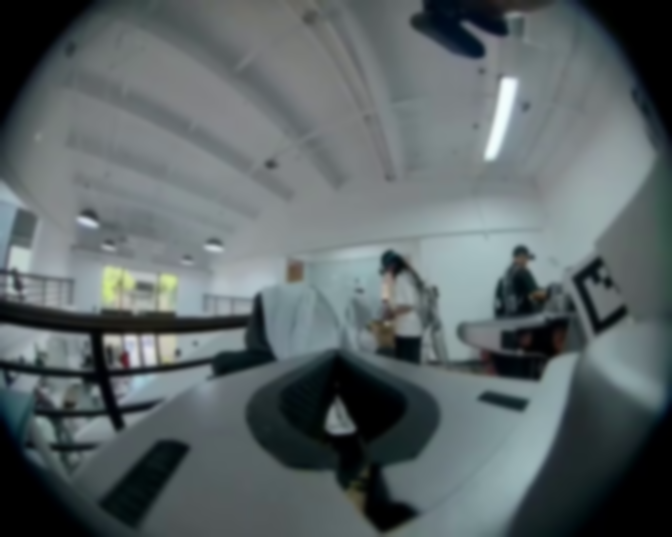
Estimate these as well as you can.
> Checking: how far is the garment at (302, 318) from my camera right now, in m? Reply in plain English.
From where the picture was taken, the garment at (302, 318) is about 0.27 m away.
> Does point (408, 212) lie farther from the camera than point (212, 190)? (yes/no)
No
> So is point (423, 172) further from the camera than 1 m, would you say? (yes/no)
Yes
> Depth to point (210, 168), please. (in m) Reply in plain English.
The camera's distance to point (210, 168) comes out to 2.60 m.
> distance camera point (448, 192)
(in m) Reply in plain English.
Point (448, 192) has a depth from the camera of 2.44 m.
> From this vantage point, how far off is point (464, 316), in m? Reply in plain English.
Point (464, 316) lies at roughly 2.44 m from the camera.
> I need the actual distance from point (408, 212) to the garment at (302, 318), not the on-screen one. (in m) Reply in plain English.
The distance of point (408, 212) from the garment at (302, 318) is about 3.13 m.
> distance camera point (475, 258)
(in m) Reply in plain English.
In camera coordinates, point (475, 258) has a depth of 2.38 m.
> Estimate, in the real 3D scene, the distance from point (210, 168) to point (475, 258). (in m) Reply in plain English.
Going straight from point (210, 168) to point (475, 258) covers 5.77 m.
